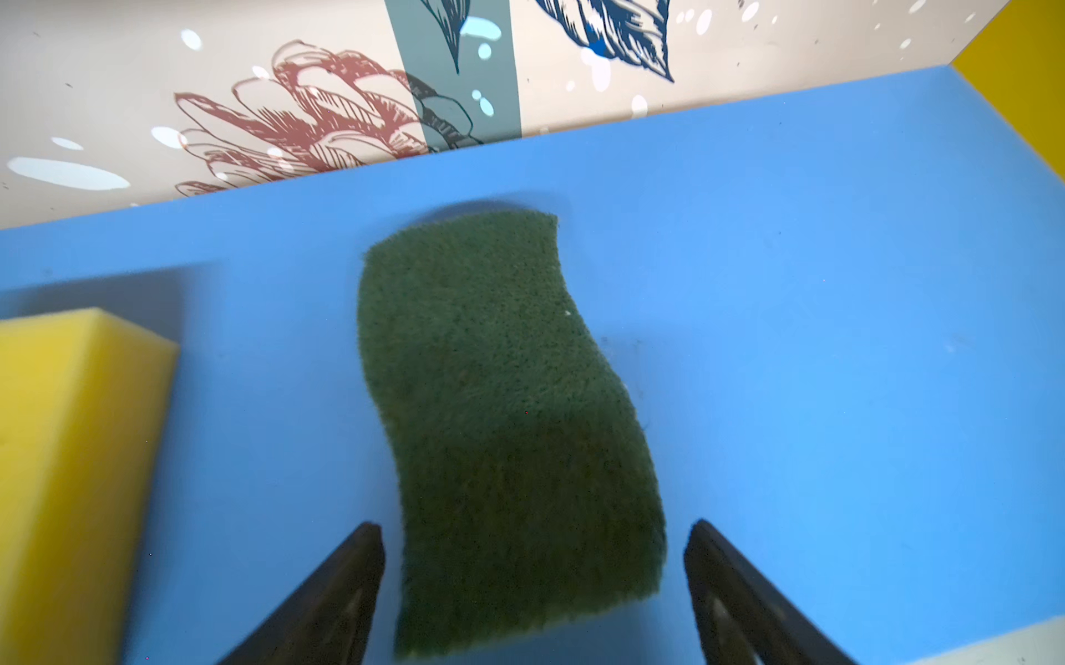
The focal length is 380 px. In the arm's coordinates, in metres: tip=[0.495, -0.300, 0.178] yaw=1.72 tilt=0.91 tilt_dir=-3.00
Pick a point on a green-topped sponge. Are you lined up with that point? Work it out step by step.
Green-topped sponge: at (534, 520)
Spot straight below the gripper: (527, 540)
Offset right in the picture ≈ 0.002 m
Offset up in the picture ≈ 0.004 m
Picture right, in the arm's axes = (cos(yaw), sin(yaw)) = (cos(1.72), sin(1.72)) = (-0.149, 0.989)
Picture up, in the arm's axes = (-sin(yaw), cos(yaw)) = (-0.989, -0.149)
Move = offset right * picture right + offset up * picture up = 0.002 * (-0.149, 0.989) + 0.004 * (-0.989, -0.149) = (-0.004, 0.001) m
Target = tip + move = (0.495, -0.300) + (-0.004, 0.001) = (0.491, -0.299) m
Length of the move = sqrt((-0.004)^2 + 0.001^2) = 0.004 m
Lined up (within 0.02 m)? 0.004 < 0.02, so yes
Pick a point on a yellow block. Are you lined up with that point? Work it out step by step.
Yellow block: at (86, 370)
Spot straight below the gripper: (527, 540)
Offset right in the picture ≈ -0.124 m
Offset up in the picture ≈ 0.041 m
Picture right, in the arm's axes = (cos(yaw), sin(yaw)) = (cos(1.72), sin(1.72)) = (-0.149, 0.989)
Picture up, in the arm's axes = (-sin(yaw), cos(yaw)) = (-0.989, -0.149)
Move = offset right * picture right + offset up * picture up = -0.124 * (-0.149, 0.989) + 0.041 * (-0.989, -0.149) = (-0.022, -0.129) m
Target = tip + move = (0.495, -0.300) + (-0.022, -0.129) = (0.473, -0.429) m
Length of the move = sqrt((-0.022)^2 + (-0.129)^2) = 0.131 m
Lined up (within 0.02 m)? 0.131 >= 0.02, so no
